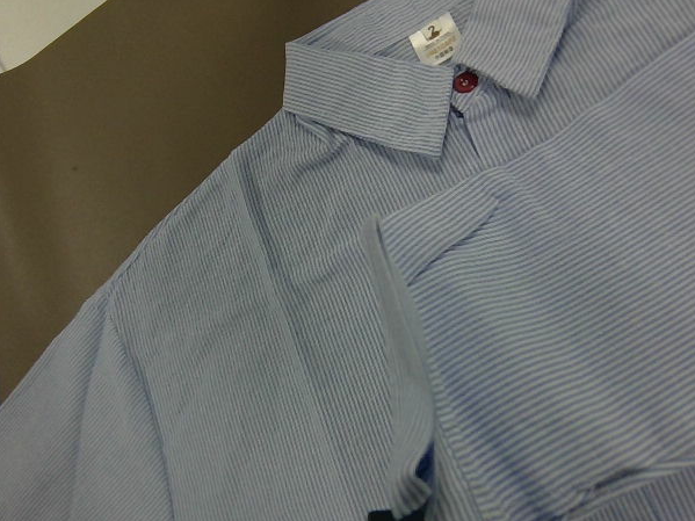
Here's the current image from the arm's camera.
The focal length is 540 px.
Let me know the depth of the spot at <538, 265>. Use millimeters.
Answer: About 258 mm.
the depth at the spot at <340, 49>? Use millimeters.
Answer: That's 324 mm.
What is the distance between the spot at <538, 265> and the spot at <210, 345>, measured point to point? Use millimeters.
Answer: Around 196 mm.
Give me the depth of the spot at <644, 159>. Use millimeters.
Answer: The spot at <644, 159> sits about 250 mm away.
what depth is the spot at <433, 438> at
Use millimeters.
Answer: 167 mm, roughly.
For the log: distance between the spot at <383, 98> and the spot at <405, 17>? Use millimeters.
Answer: Roughly 50 mm.
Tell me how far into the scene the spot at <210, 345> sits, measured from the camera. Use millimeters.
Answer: It's about 330 mm away.
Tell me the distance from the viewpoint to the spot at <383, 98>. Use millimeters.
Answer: 309 mm.
